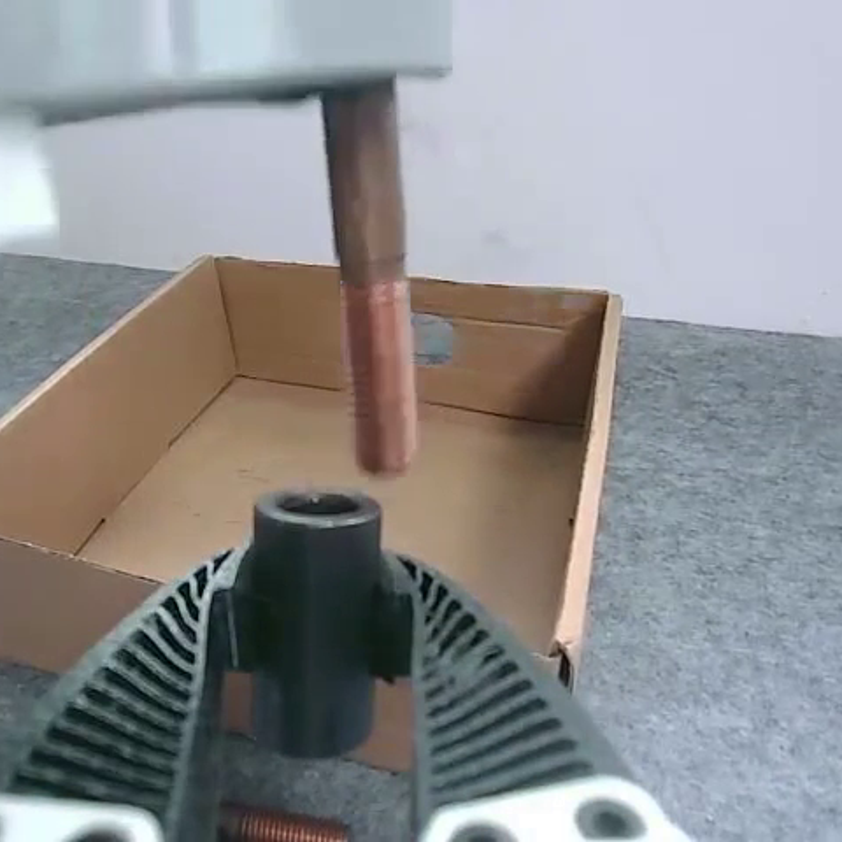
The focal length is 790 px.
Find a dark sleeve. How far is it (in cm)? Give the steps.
Location: (313, 614)
Endpoints: (321, 492), (321, 756)
Size in pixels = 756 - 492 = 264 px
Actual size: about 3.9 cm
Distance = focal length * actual size / size in pixels = 790 * 3.9 / 264 = 11.7 cm
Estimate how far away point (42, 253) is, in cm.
52.8
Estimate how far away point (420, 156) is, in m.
0.430
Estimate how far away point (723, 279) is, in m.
0.427
